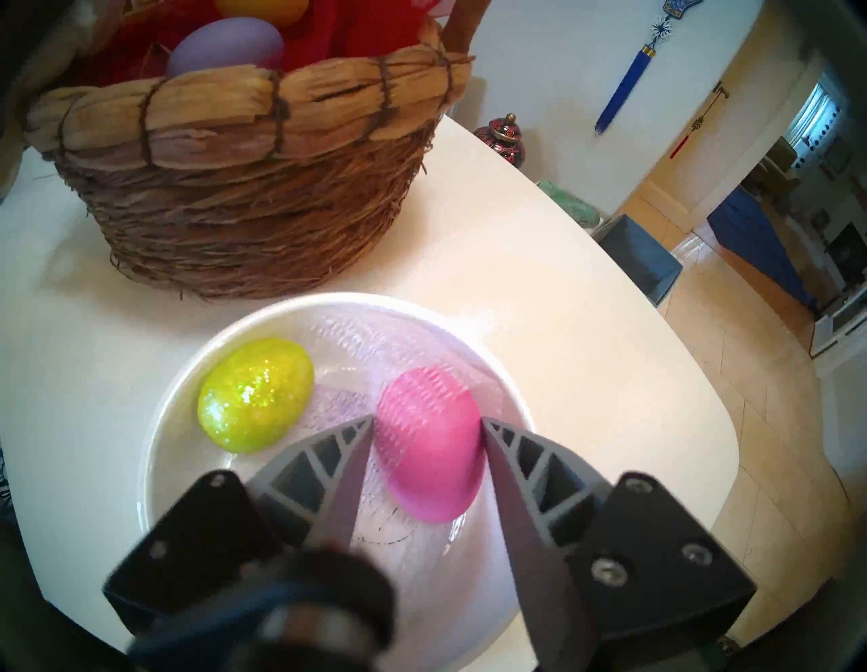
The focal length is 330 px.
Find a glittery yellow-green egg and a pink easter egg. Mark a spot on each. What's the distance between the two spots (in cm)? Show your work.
Glittery yellow-green egg: pixel (254, 395), depth ~ 10.7 cm
Pink easter egg: pixel (428, 444), depth ~ 11.1 cm
Gap across the image ~ 6.1 cm
Depth gap = 11.1 - 10.7 = 0.4 cm
Total distance = sqrt(gap across the image**2 + depth gap**2) = sqrt(6.1**2 + 0.4**2) = 6.1 cm
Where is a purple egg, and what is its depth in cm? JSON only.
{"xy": [242, 40], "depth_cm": 10.6}
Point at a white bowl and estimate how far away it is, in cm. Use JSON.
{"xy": [452, 575], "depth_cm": 12.2}
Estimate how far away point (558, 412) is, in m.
0.195
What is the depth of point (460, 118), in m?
1.330
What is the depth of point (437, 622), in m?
0.099
